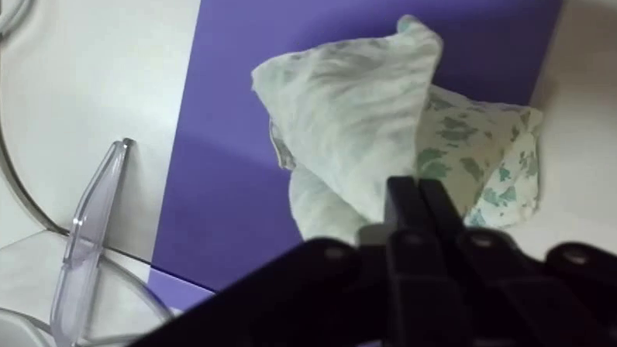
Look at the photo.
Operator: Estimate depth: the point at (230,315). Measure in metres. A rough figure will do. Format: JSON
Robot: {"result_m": 0.10}
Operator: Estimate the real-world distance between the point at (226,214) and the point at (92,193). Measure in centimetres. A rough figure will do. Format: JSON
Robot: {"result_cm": 11}
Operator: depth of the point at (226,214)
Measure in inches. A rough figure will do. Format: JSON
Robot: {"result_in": 19}
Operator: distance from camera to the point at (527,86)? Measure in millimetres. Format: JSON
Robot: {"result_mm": 407}
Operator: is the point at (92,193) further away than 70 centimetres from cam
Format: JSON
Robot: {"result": false}
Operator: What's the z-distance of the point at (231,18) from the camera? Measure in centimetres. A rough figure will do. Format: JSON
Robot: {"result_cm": 44}
